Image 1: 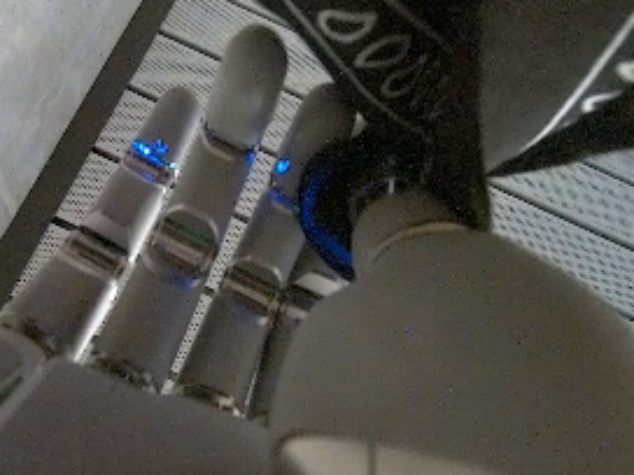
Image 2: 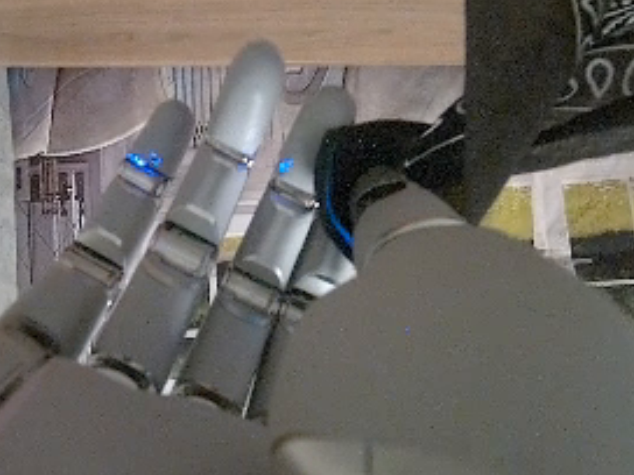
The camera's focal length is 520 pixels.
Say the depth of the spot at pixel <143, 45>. around 0.65 m
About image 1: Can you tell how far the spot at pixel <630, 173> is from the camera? around 1.74 m
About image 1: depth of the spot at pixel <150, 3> around 1.43 m
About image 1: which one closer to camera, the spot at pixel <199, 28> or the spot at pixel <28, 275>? the spot at pixel <28, 275>
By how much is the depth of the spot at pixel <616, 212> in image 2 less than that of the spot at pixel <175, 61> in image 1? 0.64 m
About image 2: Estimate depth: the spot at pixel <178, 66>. around 0.72 m
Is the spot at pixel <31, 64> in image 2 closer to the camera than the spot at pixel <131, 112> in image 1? yes
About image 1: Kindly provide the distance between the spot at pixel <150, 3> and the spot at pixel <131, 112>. around 0.34 m
